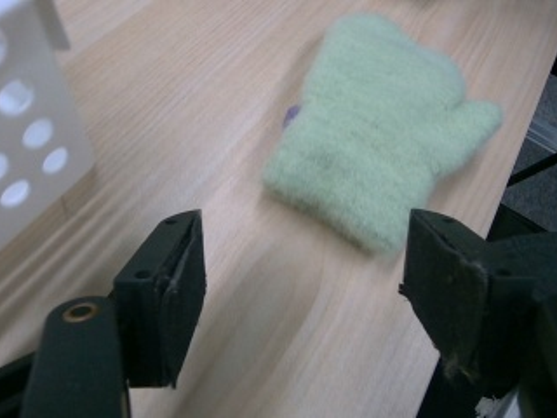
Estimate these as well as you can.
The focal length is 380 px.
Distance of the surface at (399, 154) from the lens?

14.6 cm

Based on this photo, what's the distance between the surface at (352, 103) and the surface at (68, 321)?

12.5 cm

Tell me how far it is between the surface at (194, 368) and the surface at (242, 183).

7.0 cm

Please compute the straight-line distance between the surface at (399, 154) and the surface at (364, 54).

4.8 cm

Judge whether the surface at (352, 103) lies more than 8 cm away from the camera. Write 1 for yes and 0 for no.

1

